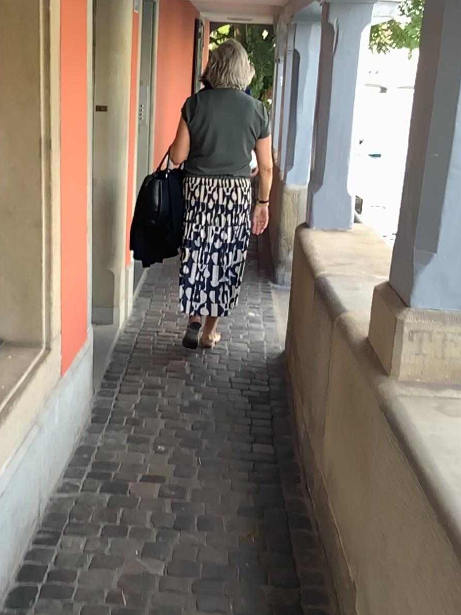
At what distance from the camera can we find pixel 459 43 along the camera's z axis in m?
1.96

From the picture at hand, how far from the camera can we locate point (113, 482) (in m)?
2.99

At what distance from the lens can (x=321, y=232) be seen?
12.9ft

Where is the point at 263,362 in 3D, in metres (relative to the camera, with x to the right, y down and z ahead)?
(0.18, 0.30, 4.43)

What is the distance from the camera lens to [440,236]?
6.84 ft

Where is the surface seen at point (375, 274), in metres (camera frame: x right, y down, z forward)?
(0.55, -0.13, 3.18)

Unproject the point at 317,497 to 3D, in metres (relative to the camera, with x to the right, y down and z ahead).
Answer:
(0.31, 0.68, 2.95)

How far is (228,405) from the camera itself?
12.5 feet

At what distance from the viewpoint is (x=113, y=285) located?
4.08m

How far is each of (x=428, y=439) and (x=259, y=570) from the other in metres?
0.96

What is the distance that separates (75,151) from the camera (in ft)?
9.91

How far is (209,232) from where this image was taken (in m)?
4.31

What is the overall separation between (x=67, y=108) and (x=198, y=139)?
4.54 ft

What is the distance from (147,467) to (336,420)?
0.86 m

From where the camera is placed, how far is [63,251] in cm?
299

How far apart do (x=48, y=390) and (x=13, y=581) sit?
2.20ft

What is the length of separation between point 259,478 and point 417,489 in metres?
1.52
